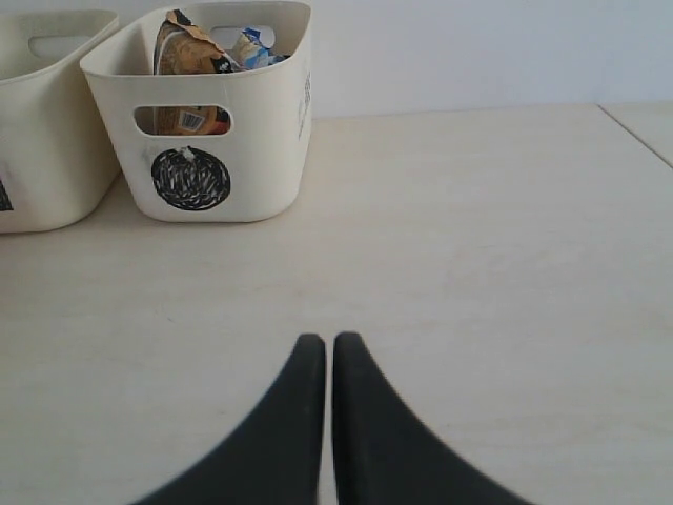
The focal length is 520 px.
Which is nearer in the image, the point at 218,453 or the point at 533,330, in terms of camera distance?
the point at 218,453

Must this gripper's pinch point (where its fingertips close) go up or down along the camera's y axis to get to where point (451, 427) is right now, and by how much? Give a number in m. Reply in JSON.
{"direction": "down", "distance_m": 0.081}

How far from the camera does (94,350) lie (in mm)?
359

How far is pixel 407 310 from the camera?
1.237 feet

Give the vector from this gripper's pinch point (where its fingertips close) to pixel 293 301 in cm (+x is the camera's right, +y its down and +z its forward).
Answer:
(-3.0, 2.2, 27.1)

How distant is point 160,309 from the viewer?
15.35 inches

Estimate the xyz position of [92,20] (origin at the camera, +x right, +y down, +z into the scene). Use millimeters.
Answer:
(-274, -237, 592)

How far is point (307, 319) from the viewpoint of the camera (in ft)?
1.23

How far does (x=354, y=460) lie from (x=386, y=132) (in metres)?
0.59

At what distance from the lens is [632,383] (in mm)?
318

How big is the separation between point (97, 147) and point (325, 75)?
287 mm

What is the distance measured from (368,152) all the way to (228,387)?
0.34 metres

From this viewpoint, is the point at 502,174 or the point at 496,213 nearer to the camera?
the point at 496,213

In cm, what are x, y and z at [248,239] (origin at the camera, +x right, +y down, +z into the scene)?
(-7.6, 0.8, 46.1)

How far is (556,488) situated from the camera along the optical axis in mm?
267

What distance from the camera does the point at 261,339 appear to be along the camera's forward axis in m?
0.36

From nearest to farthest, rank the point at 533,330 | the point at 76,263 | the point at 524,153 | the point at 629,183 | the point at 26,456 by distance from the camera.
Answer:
the point at 26,456, the point at 533,330, the point at 76,263, the point at 629,183, the point at 524,153

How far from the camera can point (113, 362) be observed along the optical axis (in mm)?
349

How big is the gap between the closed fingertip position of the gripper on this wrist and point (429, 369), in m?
0.23

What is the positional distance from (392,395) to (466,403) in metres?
0.24

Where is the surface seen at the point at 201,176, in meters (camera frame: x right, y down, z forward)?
(-0.114, -0.046, 0.443)

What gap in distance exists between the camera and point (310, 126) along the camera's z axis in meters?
0.61

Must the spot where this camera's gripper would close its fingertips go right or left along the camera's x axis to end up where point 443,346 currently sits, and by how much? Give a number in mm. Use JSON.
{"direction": "right", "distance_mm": 73}

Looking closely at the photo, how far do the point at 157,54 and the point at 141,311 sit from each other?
0.25 metres

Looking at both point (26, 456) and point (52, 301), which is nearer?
point (26, 456)

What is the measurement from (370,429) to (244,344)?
292mm

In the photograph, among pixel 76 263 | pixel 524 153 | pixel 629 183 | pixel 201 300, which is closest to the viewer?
pixel 201 300
